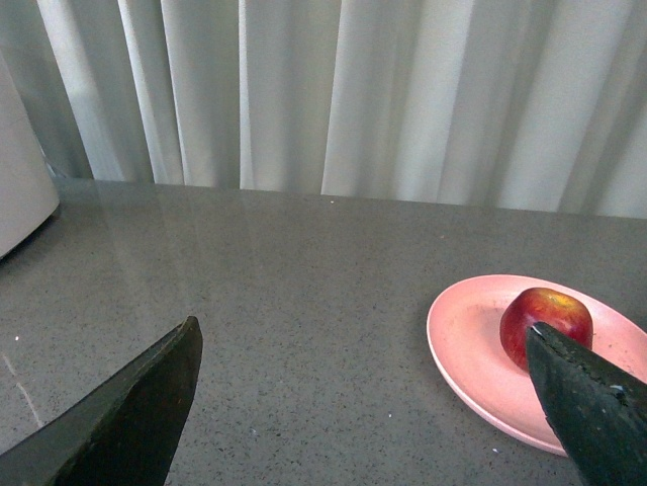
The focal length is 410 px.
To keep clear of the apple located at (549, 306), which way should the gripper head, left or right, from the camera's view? left
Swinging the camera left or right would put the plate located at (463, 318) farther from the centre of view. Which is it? left
